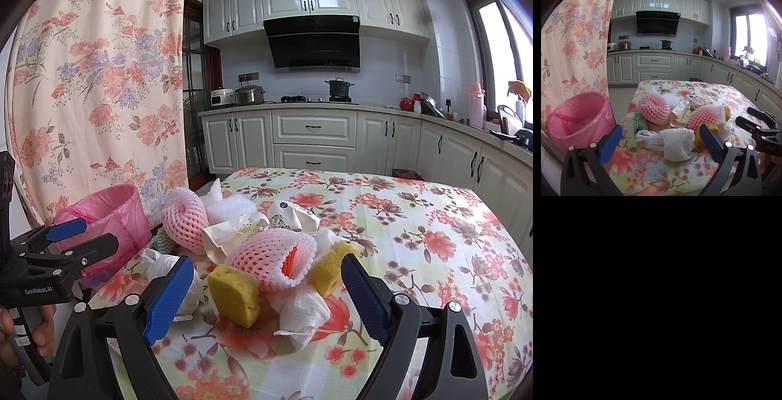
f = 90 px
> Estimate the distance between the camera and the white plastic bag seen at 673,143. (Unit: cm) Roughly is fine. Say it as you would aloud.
seventeen centimetres
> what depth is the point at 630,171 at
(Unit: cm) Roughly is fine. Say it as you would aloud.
fifteen centimetres
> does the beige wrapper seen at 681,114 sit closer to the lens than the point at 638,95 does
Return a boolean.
true
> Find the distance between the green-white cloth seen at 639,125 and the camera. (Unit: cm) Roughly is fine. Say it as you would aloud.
twenty-four centimetres
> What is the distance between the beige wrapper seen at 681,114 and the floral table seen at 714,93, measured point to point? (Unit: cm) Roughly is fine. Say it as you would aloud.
thirty-six centimetres
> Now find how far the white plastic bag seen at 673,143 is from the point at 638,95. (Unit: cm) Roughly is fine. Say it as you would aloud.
thirty-one centimetres
